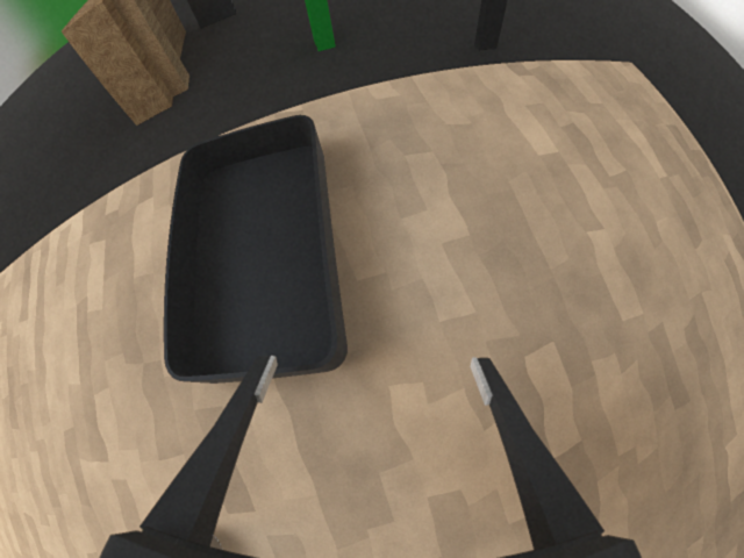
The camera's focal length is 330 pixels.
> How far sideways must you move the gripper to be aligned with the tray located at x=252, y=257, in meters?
left: 0.073 m
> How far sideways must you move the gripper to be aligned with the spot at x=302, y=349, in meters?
left: 0.038 m
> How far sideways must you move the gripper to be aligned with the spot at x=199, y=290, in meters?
left: 0.108 m
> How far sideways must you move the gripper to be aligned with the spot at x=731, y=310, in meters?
right: 0.295 m
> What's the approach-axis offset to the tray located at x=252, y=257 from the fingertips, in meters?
0.072 m
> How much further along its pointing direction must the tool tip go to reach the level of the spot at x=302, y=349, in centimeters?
3.6 cm
